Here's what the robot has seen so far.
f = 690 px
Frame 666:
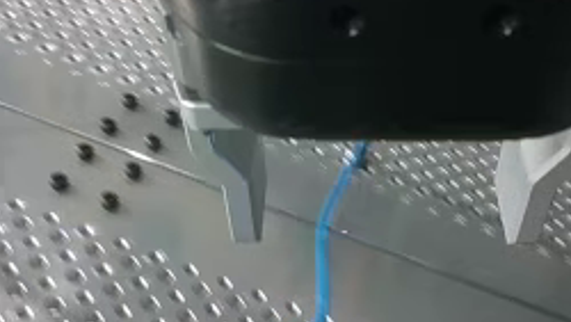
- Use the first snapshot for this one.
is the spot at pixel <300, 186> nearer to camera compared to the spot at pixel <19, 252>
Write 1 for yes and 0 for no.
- 0
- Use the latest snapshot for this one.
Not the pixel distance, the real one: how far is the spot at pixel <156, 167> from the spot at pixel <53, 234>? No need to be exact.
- Measured point to point, the spot at pixel <156, 167> and the spot at pixel <53, 234> are 80 mm apart.
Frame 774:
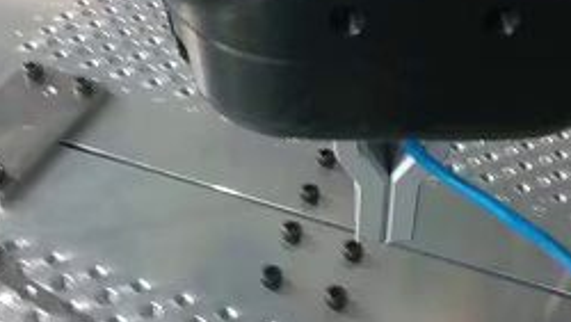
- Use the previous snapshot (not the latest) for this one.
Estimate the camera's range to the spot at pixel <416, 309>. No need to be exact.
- The z-distance from the camera to the spot at pixel <416, 309> is 399 mm.
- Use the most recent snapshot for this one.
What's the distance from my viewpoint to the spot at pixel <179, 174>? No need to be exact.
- The spot at pixel <179, 174> has a depth from the camera of 360 mm.
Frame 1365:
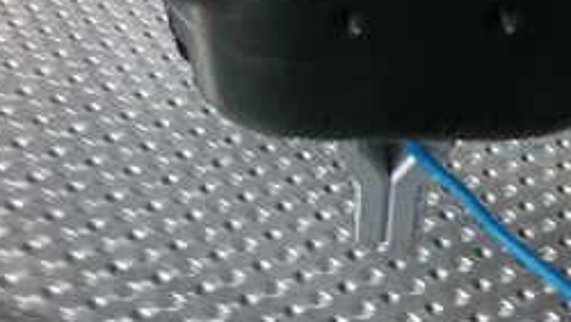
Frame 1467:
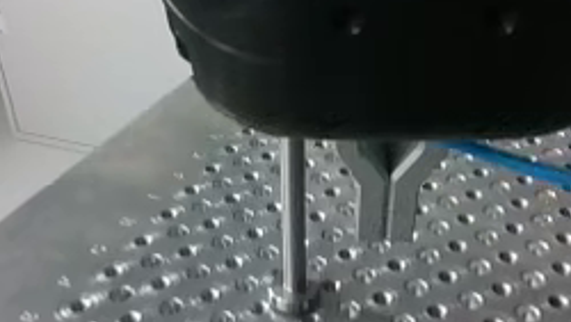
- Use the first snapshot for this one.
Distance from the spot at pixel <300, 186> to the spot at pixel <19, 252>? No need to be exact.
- The real-world distance between the spot at pixel <19, 252> and the spot at pixel <300, 186> is approximately 174 mm.
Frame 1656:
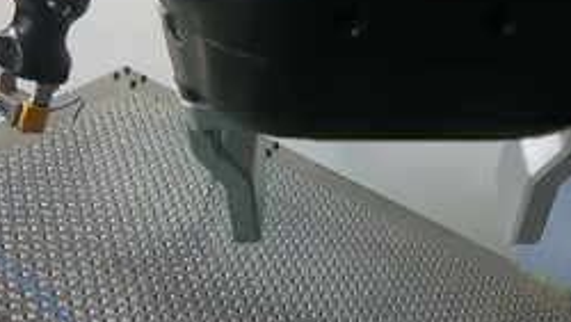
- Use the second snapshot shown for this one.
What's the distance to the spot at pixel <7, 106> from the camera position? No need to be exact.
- The spot at pixel <7, 106> has a depth from the camera of 381 mm.
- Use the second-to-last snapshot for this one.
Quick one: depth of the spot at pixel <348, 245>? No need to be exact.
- The image puts the spot at pixel <348, 245> at a depth of 277 mm.
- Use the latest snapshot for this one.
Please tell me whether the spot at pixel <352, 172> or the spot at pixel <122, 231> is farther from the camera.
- Comparing the spot at pixel <122, 231> and the spot at pixel <352, 172>, the more distant object is the spot at pixel <352, 172>.
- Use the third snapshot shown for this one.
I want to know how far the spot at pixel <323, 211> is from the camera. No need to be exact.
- The camera depth at the spot at pixel <323, 211> is 346 mm.
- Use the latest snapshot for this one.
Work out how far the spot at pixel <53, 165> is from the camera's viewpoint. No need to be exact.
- From the look of it, the spot at pixel <53, 165> is 883 mm from the camera.
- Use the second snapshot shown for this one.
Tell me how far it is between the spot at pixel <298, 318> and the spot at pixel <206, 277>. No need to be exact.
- The actual distance between the spot at pixel <298, 318> and the spot at pixel <206, 277> is close to 45 mm.
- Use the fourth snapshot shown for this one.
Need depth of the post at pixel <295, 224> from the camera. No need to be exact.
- Relative to the camera, the post at pixel <295, 224> sits at a depth of 231 mm.
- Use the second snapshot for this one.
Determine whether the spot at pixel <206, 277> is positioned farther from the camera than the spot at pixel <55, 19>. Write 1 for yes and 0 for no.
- 0
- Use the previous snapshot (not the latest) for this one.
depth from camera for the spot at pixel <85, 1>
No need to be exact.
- The distance from the camera to the spot at pixel <85, 1> comes out to 1510 mm.
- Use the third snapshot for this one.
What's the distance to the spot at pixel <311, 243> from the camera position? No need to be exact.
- The camera sees the spot at pixel <311, 243> at a depth of 332 mm.
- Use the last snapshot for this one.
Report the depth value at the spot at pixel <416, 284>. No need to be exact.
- The spot at pixel <416, 284> appears at a camera distance of 902 mm.
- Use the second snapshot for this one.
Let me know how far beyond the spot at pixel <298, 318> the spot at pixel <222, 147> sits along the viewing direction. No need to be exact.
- Behind the spot at pixel <298, 318>, at a greater camera distance, sits the spot at pixel <222, 147>, by 82 mm.
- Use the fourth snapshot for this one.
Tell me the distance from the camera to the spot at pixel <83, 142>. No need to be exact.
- Relative to the camera, the spot at pixel <83, 142> sits at a depth of 1736 mm.
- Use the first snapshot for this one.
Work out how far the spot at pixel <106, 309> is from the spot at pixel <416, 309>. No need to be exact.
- The real-world distance between the spot at pixel <106, 309> and the spot at pixel <416, 309> is approximately 173 mm.
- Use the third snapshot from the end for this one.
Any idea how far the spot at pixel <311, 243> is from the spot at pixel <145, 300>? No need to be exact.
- A string stretched from the spot at pixel <311, 243> to the spot at pixel <145, 300> would measure 81 mm.
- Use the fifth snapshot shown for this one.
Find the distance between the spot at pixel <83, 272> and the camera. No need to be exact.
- From the look of it, the spot at pixel <83, 272> is 748 mm from the camera.
